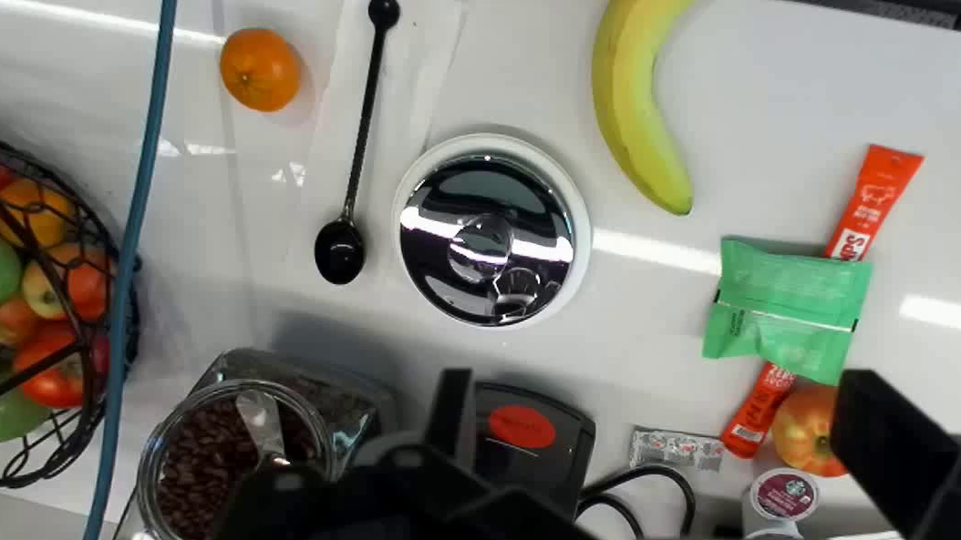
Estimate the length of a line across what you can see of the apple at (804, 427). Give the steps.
Real span ≈ 6.1 cm
Edges: (800, 387), (809, 471)
Span in the image = √((809 − 800)² + (471 − 387)²) = 84 px
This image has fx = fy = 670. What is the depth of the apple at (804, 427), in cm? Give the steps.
Depth = focal length × real span / span in the image = 670 × 6.1 / 84 = 48.7 cm
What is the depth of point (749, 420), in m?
0.523
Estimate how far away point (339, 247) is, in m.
0.504
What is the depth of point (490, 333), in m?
0.542
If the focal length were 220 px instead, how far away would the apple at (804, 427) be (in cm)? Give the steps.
Depth = focal length × real span / span in the image = 220 × 6.1 / 84 = 16.0 cm
